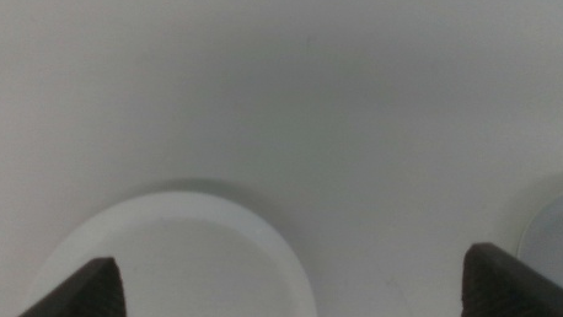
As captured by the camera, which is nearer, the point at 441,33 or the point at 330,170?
the point at 330,170

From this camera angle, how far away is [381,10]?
21.26 inches

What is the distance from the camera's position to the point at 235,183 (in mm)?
434

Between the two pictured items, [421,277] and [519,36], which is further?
[519,36]

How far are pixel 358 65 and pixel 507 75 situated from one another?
141 millimetres

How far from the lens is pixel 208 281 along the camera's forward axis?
15.47 inches

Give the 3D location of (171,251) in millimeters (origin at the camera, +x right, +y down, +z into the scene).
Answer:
(-79, 66, 400)

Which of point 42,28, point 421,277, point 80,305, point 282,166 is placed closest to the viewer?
point 80,305

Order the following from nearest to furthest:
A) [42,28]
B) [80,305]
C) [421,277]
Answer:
[80,305], [421,277], [42,28]

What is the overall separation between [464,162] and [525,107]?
0.091 m

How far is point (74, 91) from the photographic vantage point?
45.7cm

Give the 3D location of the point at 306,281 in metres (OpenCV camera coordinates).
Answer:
(0.018, 0.087, 0.393)

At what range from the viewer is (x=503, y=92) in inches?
20.00

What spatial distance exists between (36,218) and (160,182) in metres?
0.091

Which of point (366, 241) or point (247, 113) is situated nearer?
point (366, 241)

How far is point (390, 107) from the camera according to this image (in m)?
0.485

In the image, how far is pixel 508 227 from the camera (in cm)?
44.1

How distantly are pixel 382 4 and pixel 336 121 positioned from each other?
0.491ft

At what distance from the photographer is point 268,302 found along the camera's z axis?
1.281 ft

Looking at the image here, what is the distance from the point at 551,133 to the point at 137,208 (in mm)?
357

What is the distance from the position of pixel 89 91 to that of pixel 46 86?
34 millimetres

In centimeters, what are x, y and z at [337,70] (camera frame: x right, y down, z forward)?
(5.0, -7.9, 49.9)

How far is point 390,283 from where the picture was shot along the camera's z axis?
0.409 m
